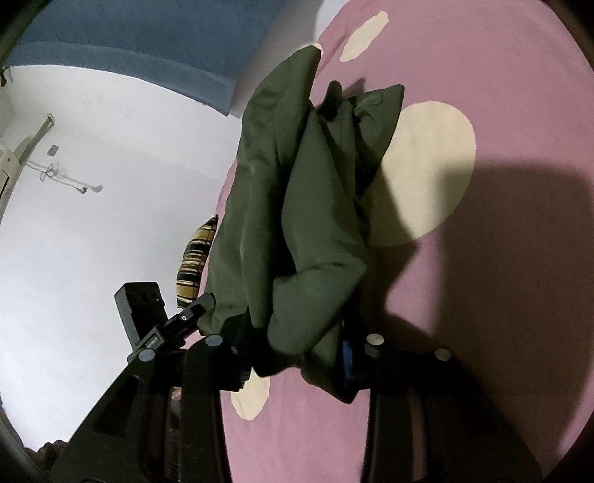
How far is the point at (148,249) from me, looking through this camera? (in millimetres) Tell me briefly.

Close to 1160 mm.

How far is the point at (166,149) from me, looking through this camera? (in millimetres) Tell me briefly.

Close to 1128 mm.

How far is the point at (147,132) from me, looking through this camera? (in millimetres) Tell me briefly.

Close to 981 mm.

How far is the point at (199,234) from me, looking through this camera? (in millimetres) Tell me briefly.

Close to 947 mm.

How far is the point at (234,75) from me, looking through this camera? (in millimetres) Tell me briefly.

Close to 671 mm.

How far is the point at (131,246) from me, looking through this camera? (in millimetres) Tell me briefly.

Close to 1103 mm.

